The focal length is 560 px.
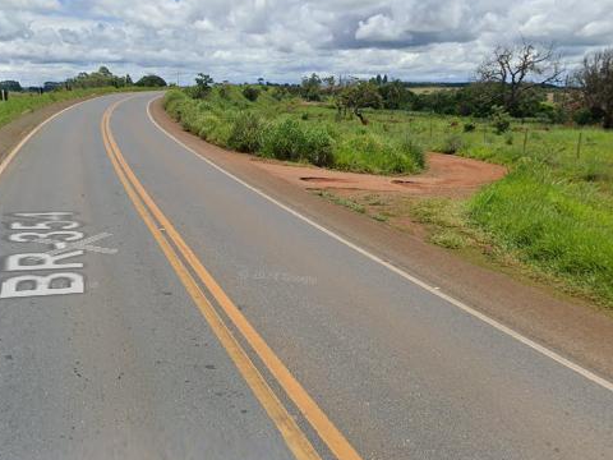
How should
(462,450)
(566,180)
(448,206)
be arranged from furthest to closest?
1. (566,180)
2. (448,206)
3. (462,450)

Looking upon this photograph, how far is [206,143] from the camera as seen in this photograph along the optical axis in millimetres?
24418

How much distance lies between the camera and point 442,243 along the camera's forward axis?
880 centimetres

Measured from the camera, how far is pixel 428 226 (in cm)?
1014

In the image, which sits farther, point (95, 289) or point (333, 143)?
point (333, 143)

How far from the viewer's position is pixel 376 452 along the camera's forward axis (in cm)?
345

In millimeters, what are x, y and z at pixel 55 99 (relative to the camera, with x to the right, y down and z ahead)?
(-22053, -11804, 54622)

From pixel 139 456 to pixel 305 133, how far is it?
1778 centimetres

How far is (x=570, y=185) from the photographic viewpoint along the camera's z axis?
13.8 meters

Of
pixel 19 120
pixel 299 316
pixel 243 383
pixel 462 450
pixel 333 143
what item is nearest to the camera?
pixel 462 450

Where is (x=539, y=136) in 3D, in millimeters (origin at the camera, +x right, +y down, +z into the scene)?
(15298, -6193, 35002)

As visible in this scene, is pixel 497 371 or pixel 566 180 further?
pixel 566 180

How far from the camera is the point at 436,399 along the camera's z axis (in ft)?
13.3

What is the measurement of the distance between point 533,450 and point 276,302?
319 cm

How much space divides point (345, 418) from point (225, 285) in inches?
117

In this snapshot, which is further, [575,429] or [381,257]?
[381,257]

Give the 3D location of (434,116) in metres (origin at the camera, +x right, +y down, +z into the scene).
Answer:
(15.21, -13.41, 64.82)

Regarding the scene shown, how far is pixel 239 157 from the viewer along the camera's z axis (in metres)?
20.2

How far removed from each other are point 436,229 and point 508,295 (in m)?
3.65

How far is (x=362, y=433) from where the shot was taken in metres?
3.65

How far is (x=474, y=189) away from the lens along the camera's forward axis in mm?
15633

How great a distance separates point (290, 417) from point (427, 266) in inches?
161

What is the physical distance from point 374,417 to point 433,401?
0.48 m
